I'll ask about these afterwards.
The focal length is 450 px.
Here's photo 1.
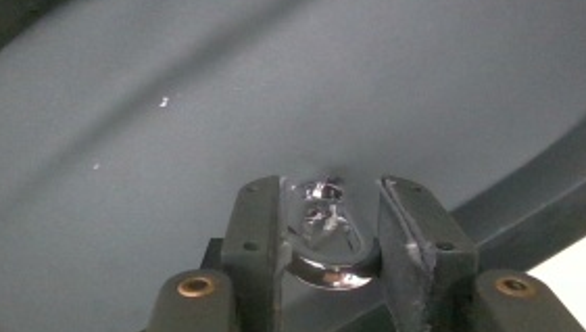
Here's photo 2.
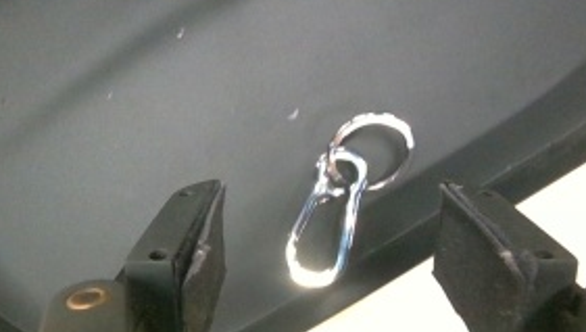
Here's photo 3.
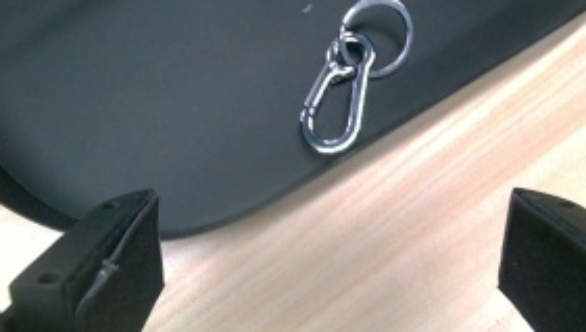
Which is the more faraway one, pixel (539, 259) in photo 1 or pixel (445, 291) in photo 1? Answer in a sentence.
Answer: Pixel (539, 259) in photo 1 is more distant.
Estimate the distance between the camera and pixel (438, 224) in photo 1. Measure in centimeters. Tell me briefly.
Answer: 8.5cm or so.
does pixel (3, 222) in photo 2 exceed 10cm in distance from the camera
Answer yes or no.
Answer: Yes.
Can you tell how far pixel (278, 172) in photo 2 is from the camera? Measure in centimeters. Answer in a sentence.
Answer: The camera is 16.1cm from pixel (278, 172) in photo 2.
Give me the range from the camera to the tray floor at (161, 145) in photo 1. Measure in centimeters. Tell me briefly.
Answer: Looks like 15.7cm.
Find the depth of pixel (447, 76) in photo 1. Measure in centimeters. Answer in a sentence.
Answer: Its depth is about 15.4cm.
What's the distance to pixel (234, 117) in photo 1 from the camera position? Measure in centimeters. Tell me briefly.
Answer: Somewhere near 15.6cm.
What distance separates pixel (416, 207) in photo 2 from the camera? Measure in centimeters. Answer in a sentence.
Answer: It's roughly 16.2cm from the lens.
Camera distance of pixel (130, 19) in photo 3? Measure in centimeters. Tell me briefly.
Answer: 17.7cm.
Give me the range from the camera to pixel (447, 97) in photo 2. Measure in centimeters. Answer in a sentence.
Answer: The depth is 16.2cm.
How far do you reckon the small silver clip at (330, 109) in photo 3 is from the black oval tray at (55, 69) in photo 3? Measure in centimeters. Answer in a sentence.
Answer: I'd say 10.7cm.
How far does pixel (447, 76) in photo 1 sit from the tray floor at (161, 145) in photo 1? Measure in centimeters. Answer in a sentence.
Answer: It comes to 10.0cm.
